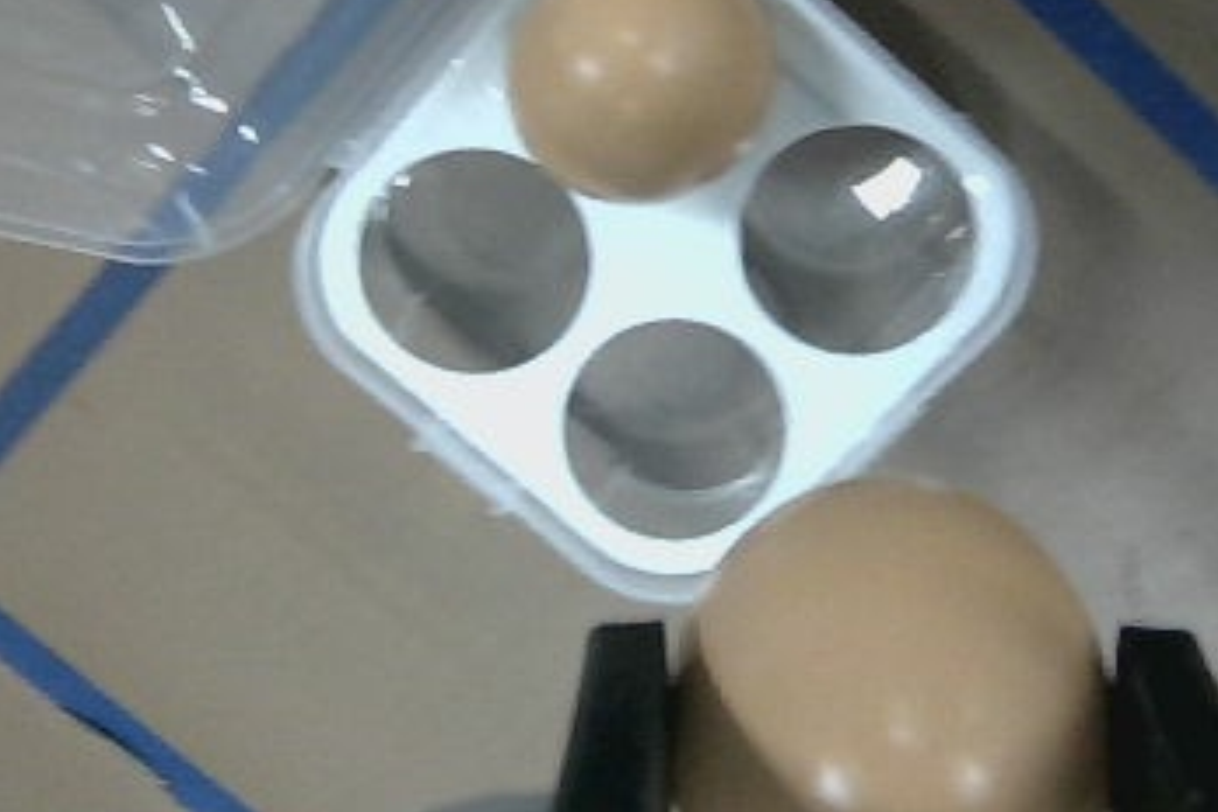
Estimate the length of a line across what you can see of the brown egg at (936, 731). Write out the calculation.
True size ≈ 3.7 cm
Opposite edges: (684, 731), (1104, 731)
Size in the image = 1104 − 684 = 420 px
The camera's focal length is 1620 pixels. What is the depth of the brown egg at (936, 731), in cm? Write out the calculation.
Distance = focal length × true size / size in the image = 1620 × 3.7 / 420 = 14.3 cm
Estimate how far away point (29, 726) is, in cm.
34.1
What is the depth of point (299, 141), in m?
0.286
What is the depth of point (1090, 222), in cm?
30.1
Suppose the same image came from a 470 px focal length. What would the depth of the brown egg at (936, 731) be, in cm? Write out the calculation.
Distance = focal length × true size / size in the image = 470 × 3.7 / 420 = 4.1 cm
